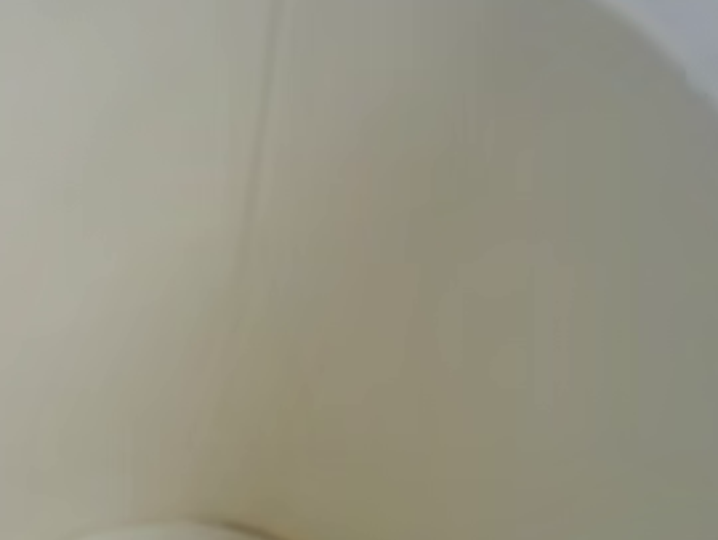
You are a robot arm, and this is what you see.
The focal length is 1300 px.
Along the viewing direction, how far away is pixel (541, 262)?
about 116 mm
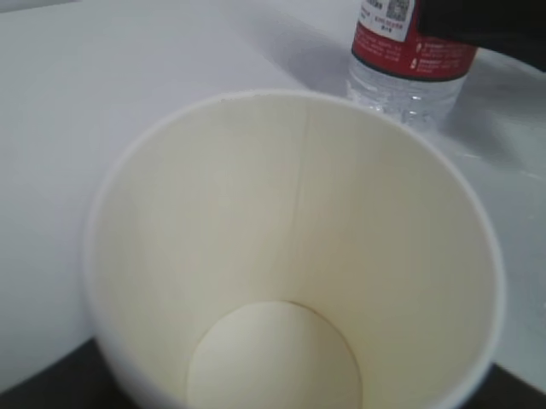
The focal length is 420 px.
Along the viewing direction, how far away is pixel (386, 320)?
about 109 mm
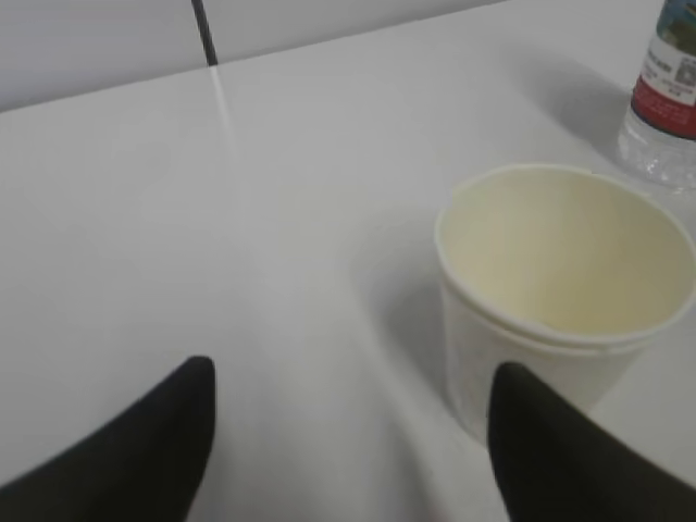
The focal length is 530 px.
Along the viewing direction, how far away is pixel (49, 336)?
about 242 mm
